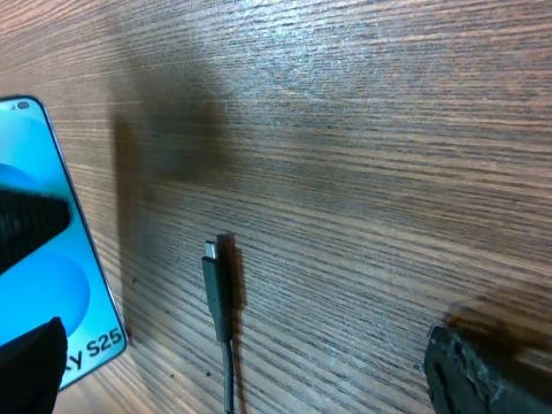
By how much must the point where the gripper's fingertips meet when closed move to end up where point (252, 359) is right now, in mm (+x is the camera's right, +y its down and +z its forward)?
(-2, 25, 52)

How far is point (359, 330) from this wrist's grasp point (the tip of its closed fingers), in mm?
38

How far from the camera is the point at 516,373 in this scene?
7.2 cm

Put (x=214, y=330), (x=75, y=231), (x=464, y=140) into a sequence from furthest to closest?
(x=75, y=231) > (x=214, y=330) > (x=464, y=140)

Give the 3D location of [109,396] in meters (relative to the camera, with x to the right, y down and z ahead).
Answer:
(-0.111, 0.127, 0.240)

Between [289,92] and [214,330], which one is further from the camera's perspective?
[214,330]

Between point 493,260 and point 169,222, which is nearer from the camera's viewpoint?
point 493,260

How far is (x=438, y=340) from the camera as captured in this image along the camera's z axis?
92 millimetres

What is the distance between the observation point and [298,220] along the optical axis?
0.399ft

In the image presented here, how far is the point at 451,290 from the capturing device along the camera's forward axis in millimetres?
96

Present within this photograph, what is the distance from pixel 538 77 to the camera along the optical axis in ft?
0.26

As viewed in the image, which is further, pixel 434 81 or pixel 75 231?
pixel 75 231

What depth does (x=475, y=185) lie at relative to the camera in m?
0.09

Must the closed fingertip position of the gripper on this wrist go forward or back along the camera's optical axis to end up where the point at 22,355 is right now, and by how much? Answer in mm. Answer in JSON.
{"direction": "back", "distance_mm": 23}

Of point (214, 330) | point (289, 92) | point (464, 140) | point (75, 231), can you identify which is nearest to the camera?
point (464, 140)

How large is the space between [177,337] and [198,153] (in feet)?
0.30

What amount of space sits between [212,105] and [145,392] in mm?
168

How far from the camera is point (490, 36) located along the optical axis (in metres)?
0.08

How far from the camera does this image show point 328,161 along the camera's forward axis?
0.11 metres

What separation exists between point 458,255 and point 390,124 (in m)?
0.04

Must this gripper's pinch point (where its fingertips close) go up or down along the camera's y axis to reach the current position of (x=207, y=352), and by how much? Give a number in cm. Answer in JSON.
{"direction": "down", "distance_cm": 3.0}

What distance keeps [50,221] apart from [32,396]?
11.1 centimetres

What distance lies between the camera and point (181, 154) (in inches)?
6.01

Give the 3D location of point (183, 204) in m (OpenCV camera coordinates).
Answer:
(-0.040, -0.001, 0.157)

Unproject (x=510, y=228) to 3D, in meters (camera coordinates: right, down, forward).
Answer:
(0.052, 0.005, 0.087)

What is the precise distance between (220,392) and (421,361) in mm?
96
